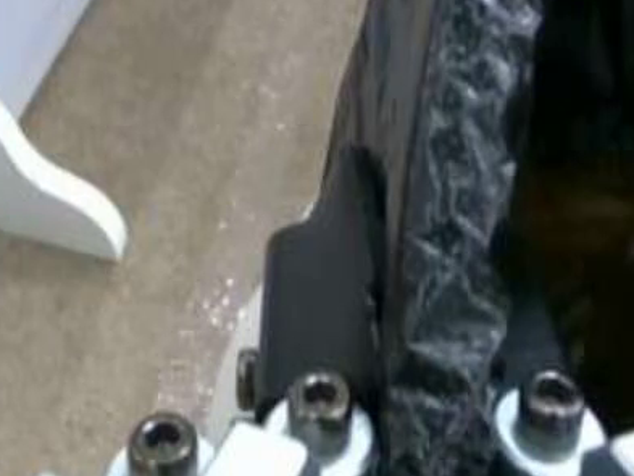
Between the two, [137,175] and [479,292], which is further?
[137,175]

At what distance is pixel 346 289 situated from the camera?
109 mm

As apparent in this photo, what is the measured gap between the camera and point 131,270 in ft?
2.296

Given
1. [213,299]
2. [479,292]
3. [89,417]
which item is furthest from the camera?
[213,299]

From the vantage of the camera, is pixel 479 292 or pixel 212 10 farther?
pixel 212 10

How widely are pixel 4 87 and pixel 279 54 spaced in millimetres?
301

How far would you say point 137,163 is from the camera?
2.521ft

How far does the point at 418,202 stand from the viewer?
10.0 cm

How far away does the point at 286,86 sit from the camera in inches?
33.71

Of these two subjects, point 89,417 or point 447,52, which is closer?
point 447,52

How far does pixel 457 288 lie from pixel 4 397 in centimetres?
59.4

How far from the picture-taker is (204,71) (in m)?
0.852

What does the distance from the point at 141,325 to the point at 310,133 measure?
247 mm

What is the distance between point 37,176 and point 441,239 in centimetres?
62.4

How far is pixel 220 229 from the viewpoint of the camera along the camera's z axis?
0.737 meters

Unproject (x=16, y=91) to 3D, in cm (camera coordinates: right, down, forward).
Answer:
(-28.3, -10.4, 74.0)

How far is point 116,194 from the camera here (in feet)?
2.444

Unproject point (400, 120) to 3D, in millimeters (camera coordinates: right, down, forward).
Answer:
(12, -12, 110)

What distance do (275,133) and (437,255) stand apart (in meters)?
0.724

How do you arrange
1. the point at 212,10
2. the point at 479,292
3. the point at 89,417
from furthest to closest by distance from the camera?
the point at 212,10, the point at 89,417, the point at 479,292

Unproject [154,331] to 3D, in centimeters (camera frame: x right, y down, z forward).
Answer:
(-13.8, 5.9, 67.1)

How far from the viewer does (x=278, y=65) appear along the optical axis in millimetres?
871

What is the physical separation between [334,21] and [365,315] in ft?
2.772
